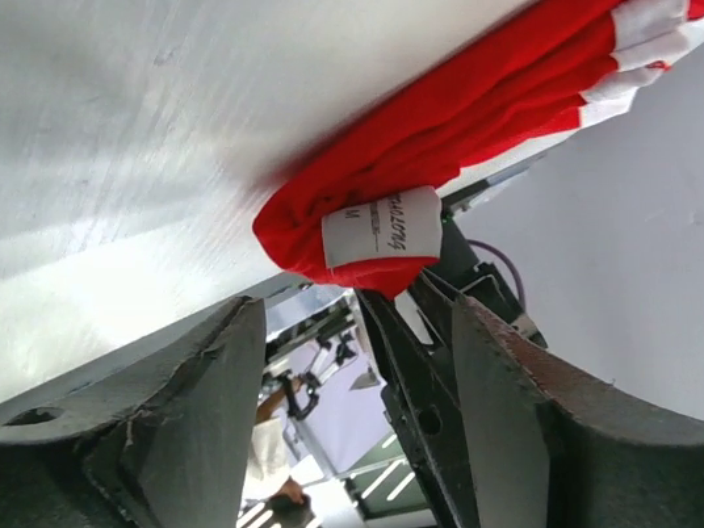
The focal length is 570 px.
How far sideways must you move the gripper to be aligned with the red cloth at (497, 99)?
1: 44 mm left
2: 44 mm right
2: 44 mm right
How far is it, along the gripper's heading, from the fingertips to the red cloth?
1: 63 mm
2: 42 mm
1: 63 mm
What's the horizontal offset of the small white tag from the tool tip in this view?
12 mm right
Quick check: fingertips to the small white tag, along the approach axis, how far?
1: 21 mm
2: 42 mm
3: 83 mm
4: 164 mm
2: 42 mm
